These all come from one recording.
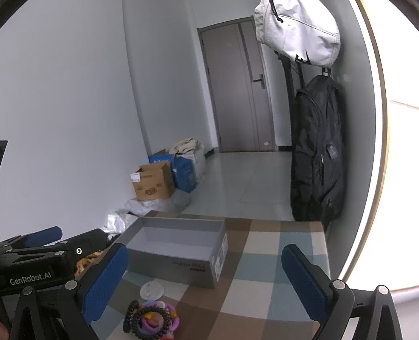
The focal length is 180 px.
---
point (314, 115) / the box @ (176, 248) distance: 0.436 meters
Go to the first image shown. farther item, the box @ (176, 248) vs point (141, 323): The box @ (176, 248)
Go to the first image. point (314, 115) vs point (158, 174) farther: Point (158, 174)
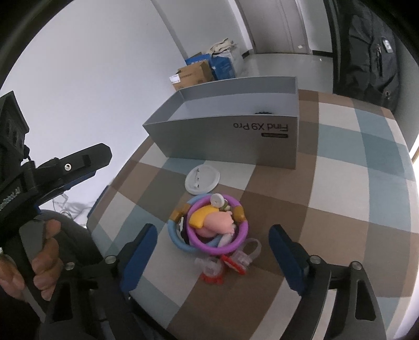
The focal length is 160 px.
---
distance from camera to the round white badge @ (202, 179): 0.180 meters
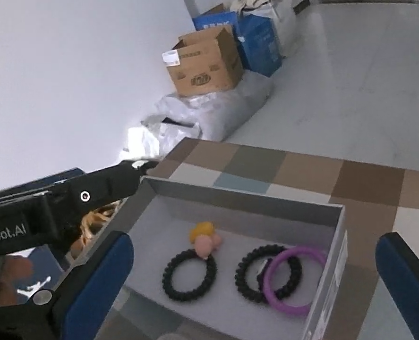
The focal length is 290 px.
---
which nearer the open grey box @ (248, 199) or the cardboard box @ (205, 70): The open grey box
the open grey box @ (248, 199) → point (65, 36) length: 0.979 meters
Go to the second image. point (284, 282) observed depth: 0.095 meters
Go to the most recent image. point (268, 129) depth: 1.064 meters
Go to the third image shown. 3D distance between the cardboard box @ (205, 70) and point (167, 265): 0.956 meters
